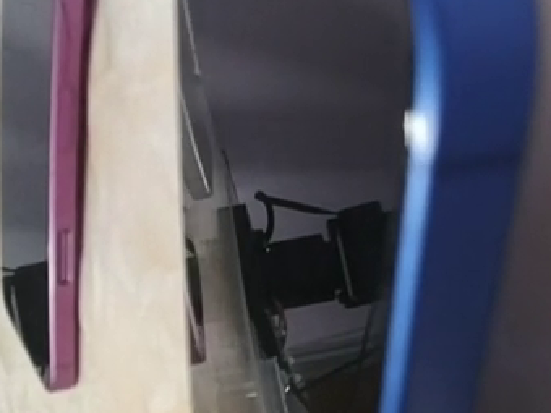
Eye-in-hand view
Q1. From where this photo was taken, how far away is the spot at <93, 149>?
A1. 8.7 inches

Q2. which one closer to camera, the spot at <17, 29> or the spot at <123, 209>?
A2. the spot at <123, 209>

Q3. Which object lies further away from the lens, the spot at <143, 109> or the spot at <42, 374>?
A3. the spot at <42, 374>

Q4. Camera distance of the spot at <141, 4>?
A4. 7.3 inches

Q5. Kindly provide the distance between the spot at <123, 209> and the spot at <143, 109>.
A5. 1.1 inches

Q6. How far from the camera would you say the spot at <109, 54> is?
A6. 8.0 inches

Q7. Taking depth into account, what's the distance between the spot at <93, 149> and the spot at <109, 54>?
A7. 1.1 inches

